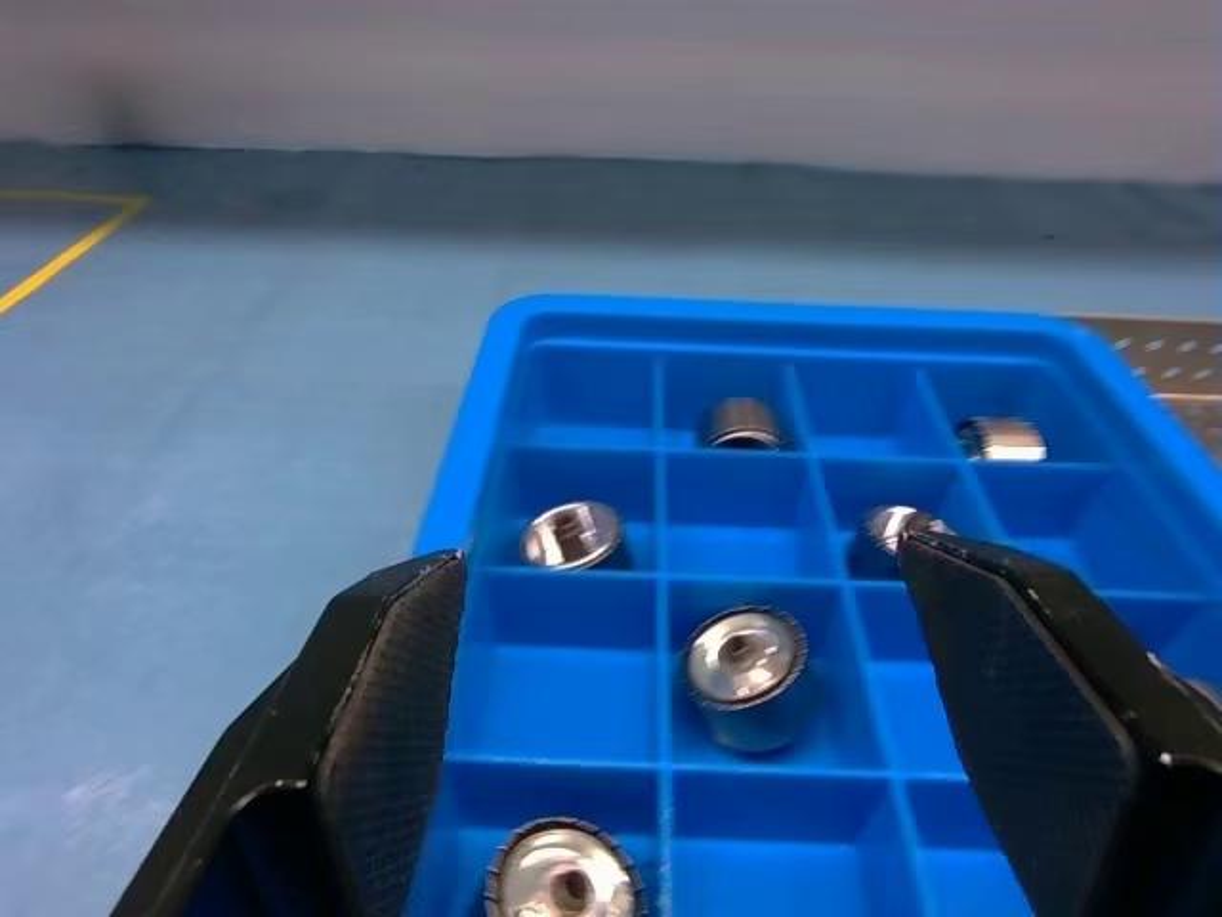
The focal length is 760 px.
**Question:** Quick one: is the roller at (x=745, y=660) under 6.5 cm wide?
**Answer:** Yes.

